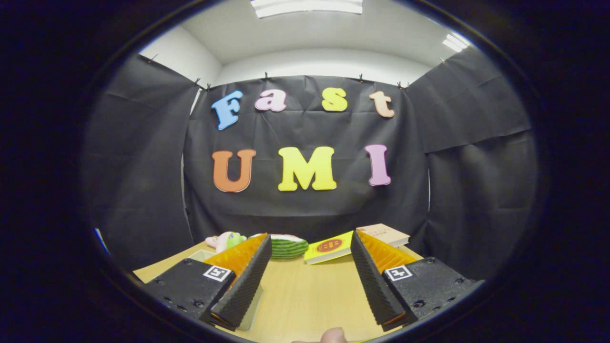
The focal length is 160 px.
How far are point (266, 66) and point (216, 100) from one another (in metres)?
0.68

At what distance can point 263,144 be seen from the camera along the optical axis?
1.03m

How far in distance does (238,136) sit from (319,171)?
671mm

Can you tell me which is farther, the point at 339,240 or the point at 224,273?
the point at 339,240

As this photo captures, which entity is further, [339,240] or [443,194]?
[443,194]

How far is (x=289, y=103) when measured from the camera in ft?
3.56

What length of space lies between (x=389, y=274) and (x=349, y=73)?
167.8 centimetres

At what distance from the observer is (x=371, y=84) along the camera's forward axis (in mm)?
1113

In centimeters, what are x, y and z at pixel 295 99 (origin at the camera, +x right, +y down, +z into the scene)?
(-11.6, -70.8, 109.4)

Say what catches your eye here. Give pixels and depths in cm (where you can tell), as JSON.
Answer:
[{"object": "light wooden worktop", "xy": [305, 295]}, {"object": "yellow book", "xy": [329, 251], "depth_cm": 61.9}]

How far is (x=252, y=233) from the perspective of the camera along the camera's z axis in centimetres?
94.5

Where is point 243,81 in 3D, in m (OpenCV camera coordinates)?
(-0.632, -1.047, 1.116)

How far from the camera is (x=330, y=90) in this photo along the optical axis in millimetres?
1103

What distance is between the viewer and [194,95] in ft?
2.99

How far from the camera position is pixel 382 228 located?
75.5cm

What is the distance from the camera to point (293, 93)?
1103mm

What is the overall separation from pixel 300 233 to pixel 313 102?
109.2cm

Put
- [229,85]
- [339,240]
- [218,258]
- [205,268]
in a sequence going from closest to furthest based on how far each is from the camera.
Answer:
[205,268], [218,258], [339,240], [229,85]
